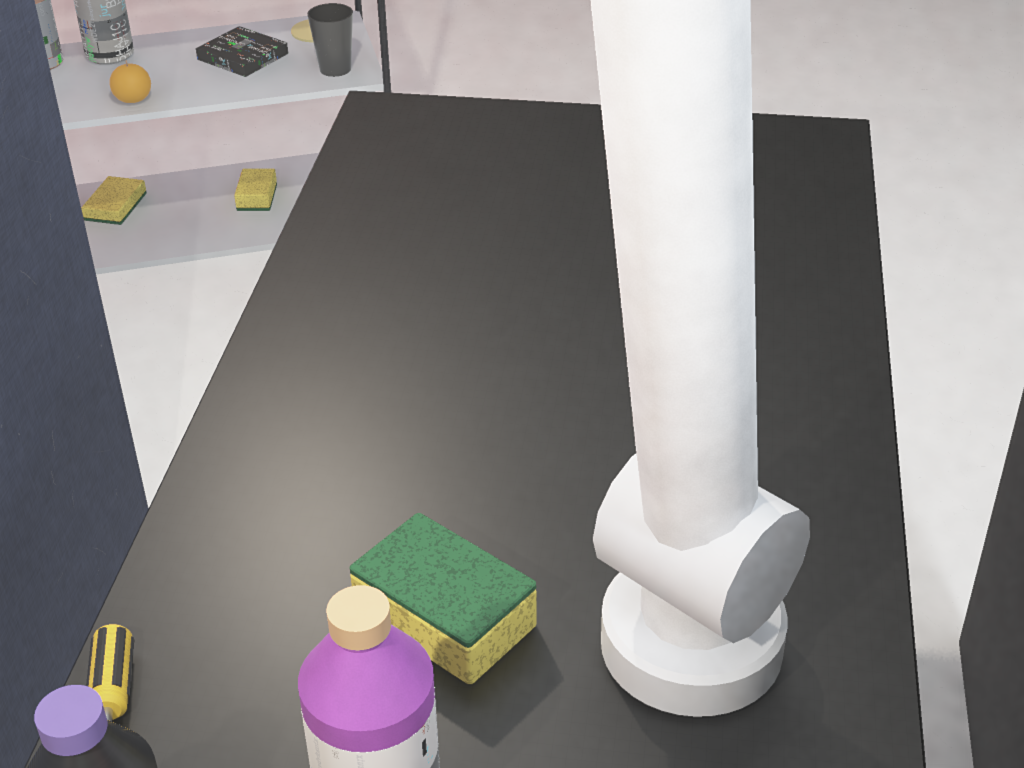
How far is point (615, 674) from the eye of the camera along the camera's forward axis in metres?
0.885

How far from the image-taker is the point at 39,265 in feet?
5.048

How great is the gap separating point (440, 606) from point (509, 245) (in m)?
0.448

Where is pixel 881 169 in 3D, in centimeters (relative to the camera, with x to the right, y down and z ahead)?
(67.2, -39.0, 273.6)

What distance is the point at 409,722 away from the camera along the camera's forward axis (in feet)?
2.409

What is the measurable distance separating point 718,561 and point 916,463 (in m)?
1.387

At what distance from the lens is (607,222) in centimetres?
128.6

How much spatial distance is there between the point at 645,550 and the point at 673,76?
31.6 centimetres

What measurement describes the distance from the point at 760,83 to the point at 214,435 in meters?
2.152

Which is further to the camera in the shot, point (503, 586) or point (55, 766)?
point (503, 586)

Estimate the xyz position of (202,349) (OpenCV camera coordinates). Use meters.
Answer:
(-0.481, -0.054, 2.339)

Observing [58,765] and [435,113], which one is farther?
[435,113]

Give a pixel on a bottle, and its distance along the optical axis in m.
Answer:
(368, 690), 0.722 m

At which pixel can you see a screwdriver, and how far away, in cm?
(111, 668), 87.5 cm

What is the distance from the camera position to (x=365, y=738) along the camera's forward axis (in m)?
0.728

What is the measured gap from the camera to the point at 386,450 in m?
1.058

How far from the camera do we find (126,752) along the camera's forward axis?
27.48 inches

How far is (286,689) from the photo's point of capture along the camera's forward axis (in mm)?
891

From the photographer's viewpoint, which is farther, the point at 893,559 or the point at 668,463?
the point at 893,559
